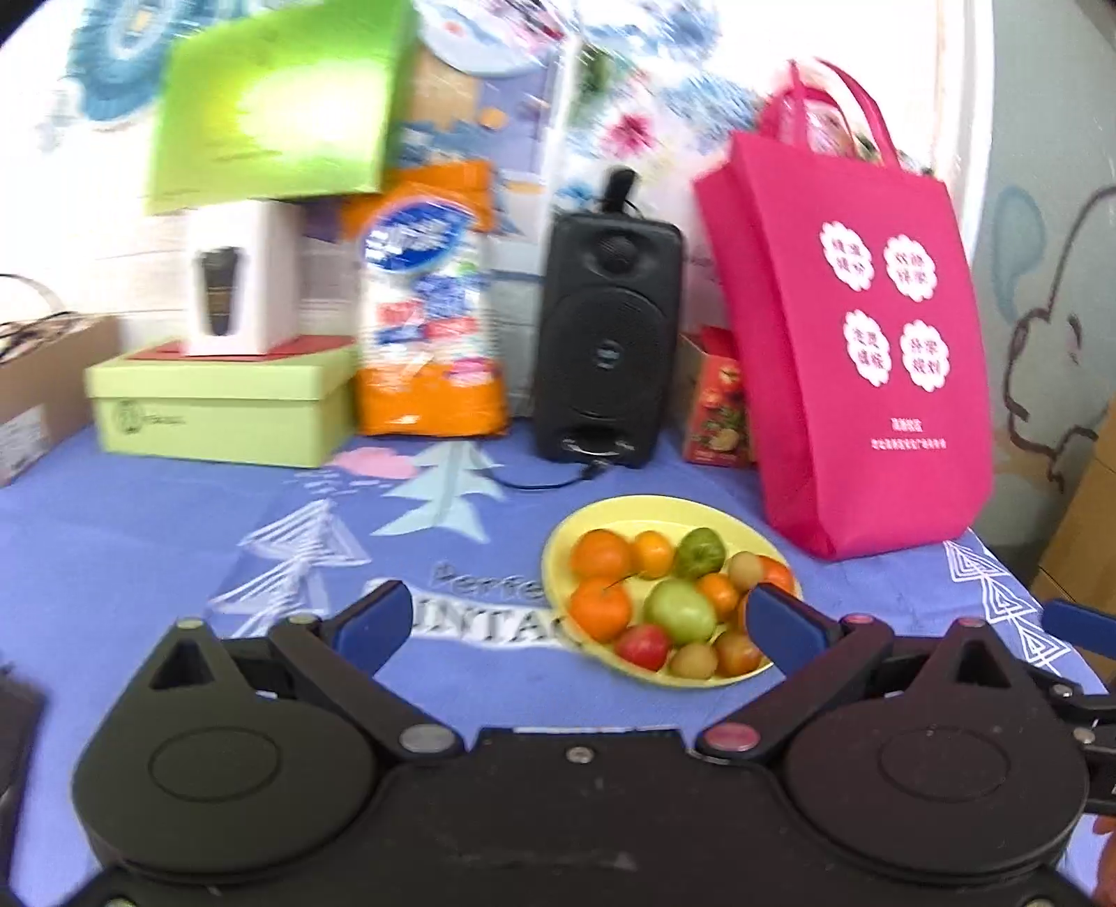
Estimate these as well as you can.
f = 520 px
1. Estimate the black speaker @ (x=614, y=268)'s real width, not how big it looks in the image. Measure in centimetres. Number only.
12.0
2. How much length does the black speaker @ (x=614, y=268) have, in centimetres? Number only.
22.4
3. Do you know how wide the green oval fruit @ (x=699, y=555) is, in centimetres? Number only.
3.7
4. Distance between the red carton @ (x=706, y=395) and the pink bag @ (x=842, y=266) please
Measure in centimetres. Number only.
19.1
